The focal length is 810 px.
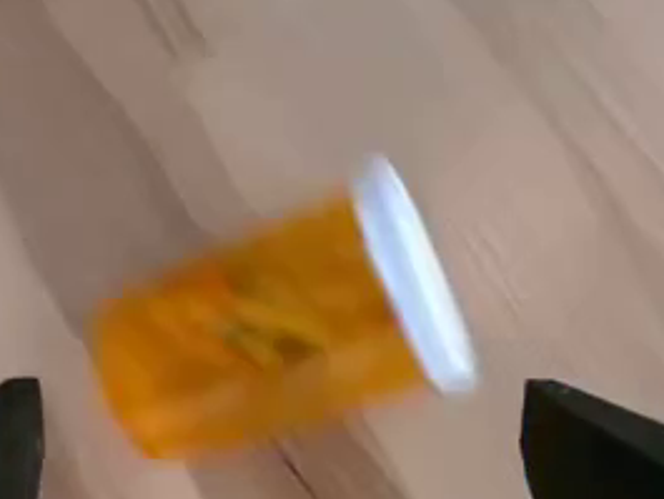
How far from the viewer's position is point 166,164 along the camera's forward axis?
201mm

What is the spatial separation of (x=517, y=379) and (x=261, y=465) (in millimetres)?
60

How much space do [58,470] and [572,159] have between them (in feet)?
0.463

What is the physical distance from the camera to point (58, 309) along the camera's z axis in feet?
0.659

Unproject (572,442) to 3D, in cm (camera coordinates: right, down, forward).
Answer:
(2.7, 2.2, 9.8)

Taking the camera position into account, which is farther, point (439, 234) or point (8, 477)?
point (439, 234)

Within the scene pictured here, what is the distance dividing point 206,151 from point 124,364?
0.207 feet

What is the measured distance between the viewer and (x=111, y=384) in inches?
6.30

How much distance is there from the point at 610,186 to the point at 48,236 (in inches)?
5.27

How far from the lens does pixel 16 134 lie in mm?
210

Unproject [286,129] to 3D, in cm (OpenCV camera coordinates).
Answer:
(-1.2, -2.9, 19.7)

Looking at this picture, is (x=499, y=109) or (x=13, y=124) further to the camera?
(x=13, y=124)

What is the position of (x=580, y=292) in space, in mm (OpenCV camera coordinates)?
(51, 9, 181)

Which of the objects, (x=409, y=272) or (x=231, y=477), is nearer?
(x=409, y=272)

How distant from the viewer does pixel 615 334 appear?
0.586ft

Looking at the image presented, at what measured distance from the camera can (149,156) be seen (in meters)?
0.202

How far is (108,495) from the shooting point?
192mm

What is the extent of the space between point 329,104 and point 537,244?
5.7 cm

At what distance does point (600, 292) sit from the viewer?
18.0 cm

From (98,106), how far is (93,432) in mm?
84

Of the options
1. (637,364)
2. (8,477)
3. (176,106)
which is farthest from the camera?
(176,106)

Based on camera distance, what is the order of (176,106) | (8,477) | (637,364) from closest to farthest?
(8,477), (637,364), (176,106)

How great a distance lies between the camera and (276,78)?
199mm
